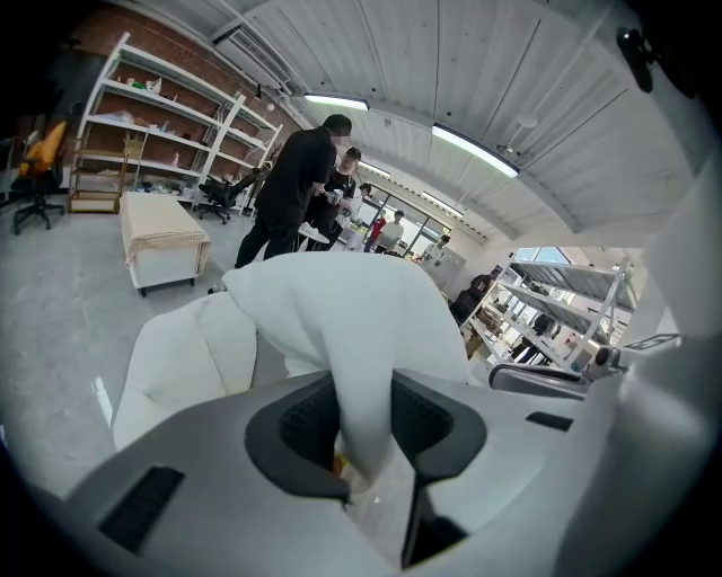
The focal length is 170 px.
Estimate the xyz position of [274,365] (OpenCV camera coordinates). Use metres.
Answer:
(-0.338, 0.307, 0.597)

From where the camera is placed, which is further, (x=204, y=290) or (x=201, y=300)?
(x=204, y=290)

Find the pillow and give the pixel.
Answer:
(337, 328)

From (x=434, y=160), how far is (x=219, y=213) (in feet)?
13.259

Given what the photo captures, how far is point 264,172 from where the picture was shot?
288.9 centimetres

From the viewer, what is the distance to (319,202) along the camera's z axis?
5.449 feet

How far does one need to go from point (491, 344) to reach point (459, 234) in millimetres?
4062

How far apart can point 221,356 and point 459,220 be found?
19.780ft

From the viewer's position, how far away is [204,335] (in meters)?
0.363

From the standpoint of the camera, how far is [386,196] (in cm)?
517.7

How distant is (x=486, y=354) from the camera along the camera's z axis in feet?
6.481

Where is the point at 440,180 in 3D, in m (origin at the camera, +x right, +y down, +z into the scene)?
(1.842, -2.484, 3.345)

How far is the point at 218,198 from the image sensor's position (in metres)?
1.911

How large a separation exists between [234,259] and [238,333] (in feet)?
5.262

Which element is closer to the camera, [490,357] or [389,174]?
[490,357]

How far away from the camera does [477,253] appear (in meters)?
4.649

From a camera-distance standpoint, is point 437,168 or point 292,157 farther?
point 437,168

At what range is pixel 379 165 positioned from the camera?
4.103 meters
